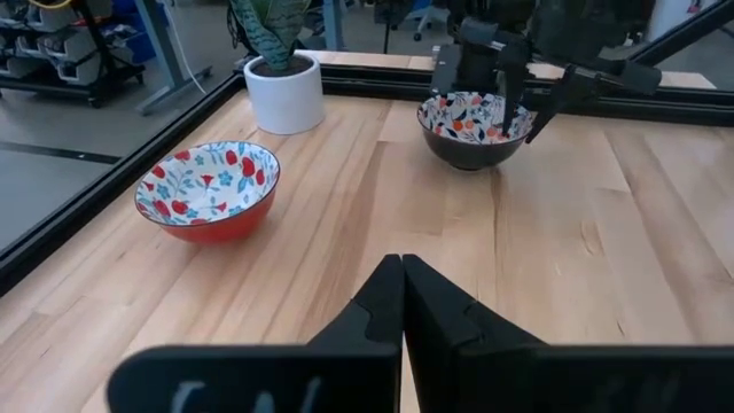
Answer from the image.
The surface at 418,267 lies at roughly 9 cm from the camera.
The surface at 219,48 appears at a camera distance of 310 cm.
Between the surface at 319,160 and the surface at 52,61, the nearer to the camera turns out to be the surface at 319,160.
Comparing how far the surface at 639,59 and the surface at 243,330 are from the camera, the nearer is the surface at 243,330.
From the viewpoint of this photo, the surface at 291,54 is 46 cm away.
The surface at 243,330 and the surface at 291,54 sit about 34 cm from each other.
